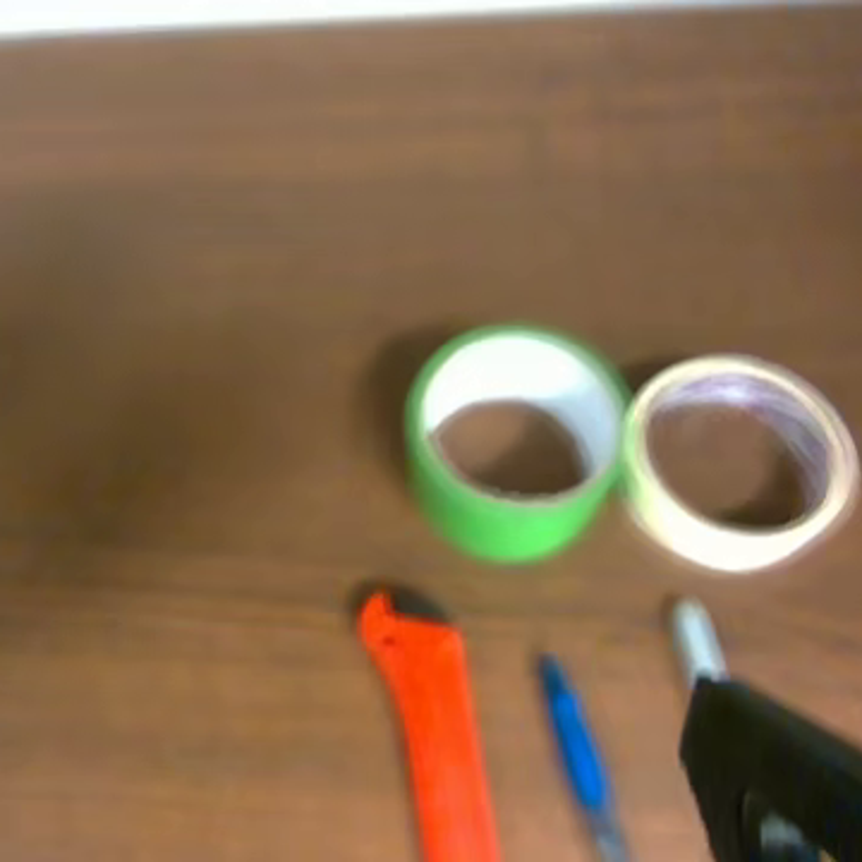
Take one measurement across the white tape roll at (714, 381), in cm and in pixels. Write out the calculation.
Physical span ~ 9.6 cm
Opposite edges: (741, 357), (741, 571)
Span in pixels = 571 - 357 = 214 px
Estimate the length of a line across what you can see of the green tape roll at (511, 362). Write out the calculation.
Physical span ~ 10.2 cm
Opposite edges: (499, 562), (525, 326)
Span in pixels = sqrt((525 - 499)**2 + (562 - 326)**2) = 237 px
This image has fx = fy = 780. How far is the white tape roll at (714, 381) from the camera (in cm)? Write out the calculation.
Distance = focal length * physical span / span in pixels = 780 * 9.6 / 214 = 35.0 cm
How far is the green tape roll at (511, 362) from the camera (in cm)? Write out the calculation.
Distance = focal length * physical span / span in pixels = 780 * 10.2 / 237 = 33.6 cm
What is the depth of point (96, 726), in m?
0.322
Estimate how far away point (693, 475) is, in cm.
35.2
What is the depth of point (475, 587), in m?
0.336
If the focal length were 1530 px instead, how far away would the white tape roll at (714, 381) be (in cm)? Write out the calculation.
Distance = focal length * physical span / span in pixels = 1530 * 9.6 / 214 = 68.6 cm
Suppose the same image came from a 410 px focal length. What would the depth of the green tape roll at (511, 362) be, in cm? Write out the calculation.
Distance = focal length * physical span / span in pixels = 410 * 10.2 / 237 = 17.6 cm
